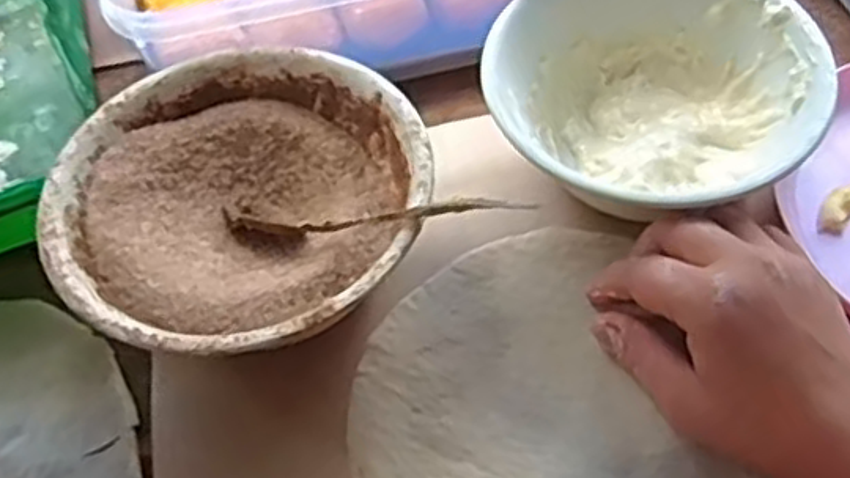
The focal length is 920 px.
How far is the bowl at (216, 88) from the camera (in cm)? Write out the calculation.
Edges: (39, 196), (433, 196)
Physical size: about 17.2 cm
Apparent size = 433 - 39 = 394 px
Distance = focal length * physical size / apparent size = 920 * 17.2 / 394 = 40.2 cm
